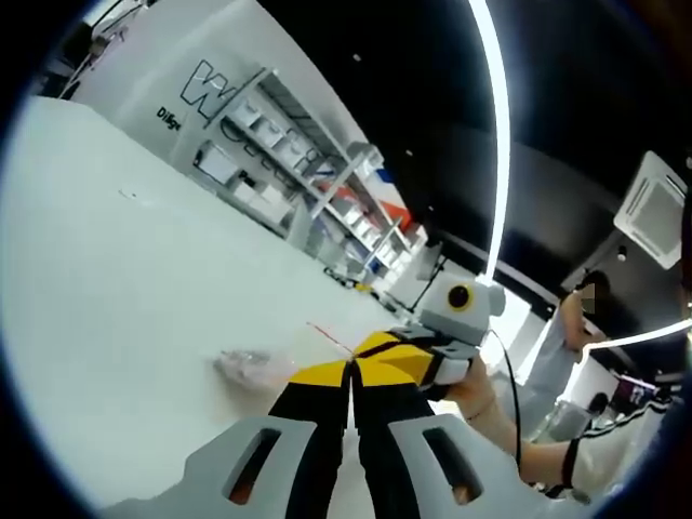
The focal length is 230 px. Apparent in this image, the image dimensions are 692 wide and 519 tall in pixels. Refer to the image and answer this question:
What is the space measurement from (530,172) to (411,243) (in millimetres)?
3218

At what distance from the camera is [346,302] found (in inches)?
35.76

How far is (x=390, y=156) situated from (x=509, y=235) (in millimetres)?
2605

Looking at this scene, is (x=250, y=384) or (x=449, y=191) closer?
(x=250, y=384)

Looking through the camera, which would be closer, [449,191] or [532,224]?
[532,224]

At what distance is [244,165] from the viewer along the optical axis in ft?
7.948

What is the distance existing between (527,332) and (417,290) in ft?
9.595

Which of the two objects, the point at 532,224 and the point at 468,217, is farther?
the point at 468,217

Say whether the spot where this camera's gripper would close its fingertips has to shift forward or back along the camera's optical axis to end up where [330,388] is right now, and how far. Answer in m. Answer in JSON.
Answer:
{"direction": "back", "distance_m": 0.044}

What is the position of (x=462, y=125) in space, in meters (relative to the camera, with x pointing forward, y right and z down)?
(2.237, 1.380, -1.658)

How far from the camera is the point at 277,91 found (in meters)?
1.901

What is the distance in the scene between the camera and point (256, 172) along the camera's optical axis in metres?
2.573

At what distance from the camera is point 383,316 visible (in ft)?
4.019

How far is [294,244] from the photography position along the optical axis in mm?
1819

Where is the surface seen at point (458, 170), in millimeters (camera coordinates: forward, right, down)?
(3048, 1662, -1379)

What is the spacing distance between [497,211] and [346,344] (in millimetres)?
3157

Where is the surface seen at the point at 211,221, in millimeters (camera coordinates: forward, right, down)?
(519, -365, -103)

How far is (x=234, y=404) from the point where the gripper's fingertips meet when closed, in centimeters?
9.7

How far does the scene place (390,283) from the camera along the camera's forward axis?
17.722 feet

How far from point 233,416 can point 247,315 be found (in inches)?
6.52

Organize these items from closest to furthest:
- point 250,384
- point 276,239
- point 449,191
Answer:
point 250,384 < point 276,239 < point 449,191

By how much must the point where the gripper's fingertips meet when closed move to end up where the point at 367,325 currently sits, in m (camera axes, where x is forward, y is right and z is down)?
(0.615, 0.058, 0.166)

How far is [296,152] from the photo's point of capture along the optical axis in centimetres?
231.7

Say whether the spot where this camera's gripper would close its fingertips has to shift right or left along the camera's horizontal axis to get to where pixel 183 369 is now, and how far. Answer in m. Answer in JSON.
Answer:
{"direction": "left", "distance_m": 0.116}

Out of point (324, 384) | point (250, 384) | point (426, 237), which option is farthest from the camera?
point (426, 237)

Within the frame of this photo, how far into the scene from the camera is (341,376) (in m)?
0.090

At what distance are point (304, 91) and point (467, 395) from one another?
3283mm
